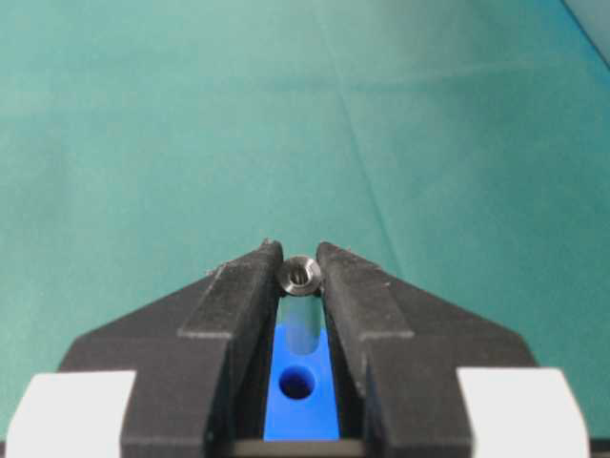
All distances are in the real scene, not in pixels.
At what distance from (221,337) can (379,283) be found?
3.7cm

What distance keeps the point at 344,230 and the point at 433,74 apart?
0.14m

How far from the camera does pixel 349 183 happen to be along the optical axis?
0.34 m

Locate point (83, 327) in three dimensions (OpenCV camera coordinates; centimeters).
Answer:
(-9.9, 4.1, 28.1)

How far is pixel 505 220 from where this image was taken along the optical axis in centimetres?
33.7

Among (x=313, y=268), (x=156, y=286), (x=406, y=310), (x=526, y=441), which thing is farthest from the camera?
(x=156, y=286)

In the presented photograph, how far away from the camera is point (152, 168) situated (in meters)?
0.34

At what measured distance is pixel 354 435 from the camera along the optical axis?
0.378 ft

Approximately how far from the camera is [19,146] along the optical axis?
1.112ft

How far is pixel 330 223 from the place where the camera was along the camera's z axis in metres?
0.33

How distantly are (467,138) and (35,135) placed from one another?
248 mm

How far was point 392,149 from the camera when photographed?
360 millimetres

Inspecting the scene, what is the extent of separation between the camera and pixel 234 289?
11.4 centimetres

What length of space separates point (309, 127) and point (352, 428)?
27.2 centimetres

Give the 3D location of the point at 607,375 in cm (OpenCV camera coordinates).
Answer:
(14.3, 6.4, 29.0)

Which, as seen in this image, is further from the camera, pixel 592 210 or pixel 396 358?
pixel 592 210

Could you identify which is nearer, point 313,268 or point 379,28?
point 313,268

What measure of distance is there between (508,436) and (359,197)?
0.27 m

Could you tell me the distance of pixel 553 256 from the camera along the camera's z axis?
32.6 cm

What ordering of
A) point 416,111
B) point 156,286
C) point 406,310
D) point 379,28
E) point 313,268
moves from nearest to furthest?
point 406,310 < point 313,268 < point 156,286 < point 416,111 < point 379,28

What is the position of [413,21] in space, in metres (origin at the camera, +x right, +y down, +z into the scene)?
(0.078, -0.150, 0.431)

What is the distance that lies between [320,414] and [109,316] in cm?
11.7

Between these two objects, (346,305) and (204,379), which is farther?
(346,305)
